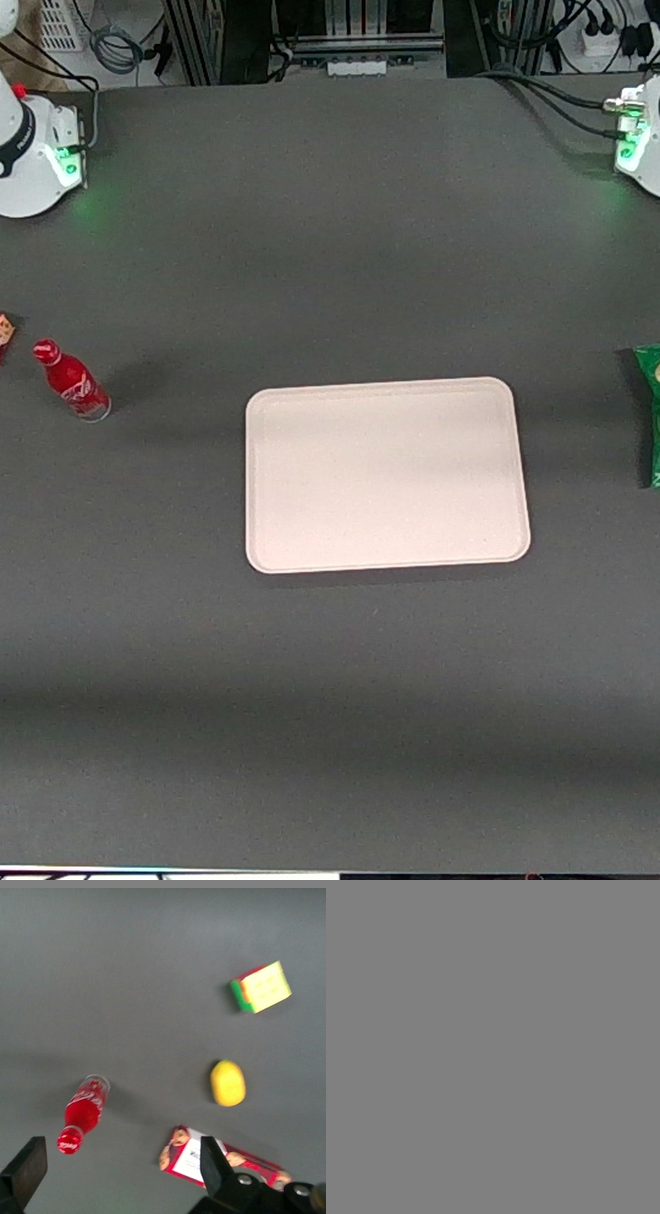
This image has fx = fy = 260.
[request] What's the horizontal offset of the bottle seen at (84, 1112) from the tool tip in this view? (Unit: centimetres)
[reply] left: 6.5 cm
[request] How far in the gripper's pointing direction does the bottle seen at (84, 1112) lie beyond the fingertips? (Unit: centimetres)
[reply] roughly 20.3 cm
